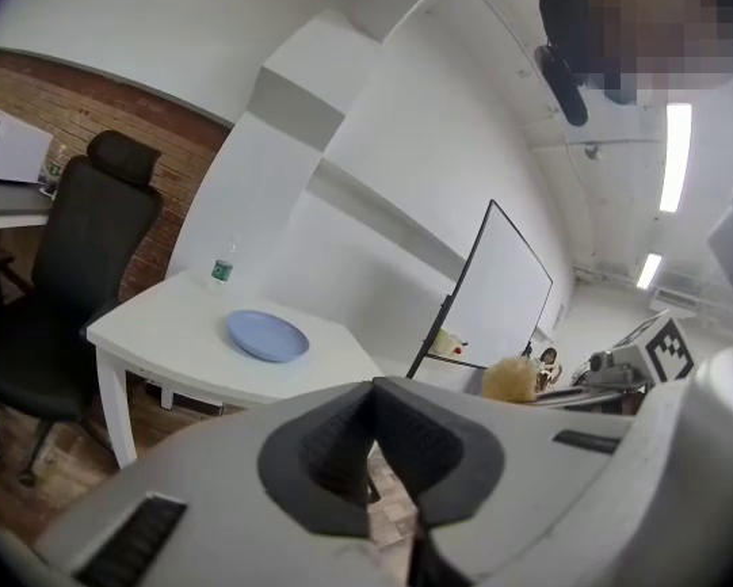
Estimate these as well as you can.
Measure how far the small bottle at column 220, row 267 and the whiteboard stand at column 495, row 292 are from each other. ~1417 millimetres.
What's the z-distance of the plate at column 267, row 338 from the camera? ~620 millimetres.
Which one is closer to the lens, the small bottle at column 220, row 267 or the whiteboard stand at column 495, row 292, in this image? The small bottle.
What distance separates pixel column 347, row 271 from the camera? ~1155 millimetres.
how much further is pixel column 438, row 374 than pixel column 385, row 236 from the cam ~576 millimetres.
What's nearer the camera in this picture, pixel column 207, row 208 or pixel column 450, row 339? Pixel column 207, row 208.
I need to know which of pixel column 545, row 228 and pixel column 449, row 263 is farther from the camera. Pixel column 545, row 228.
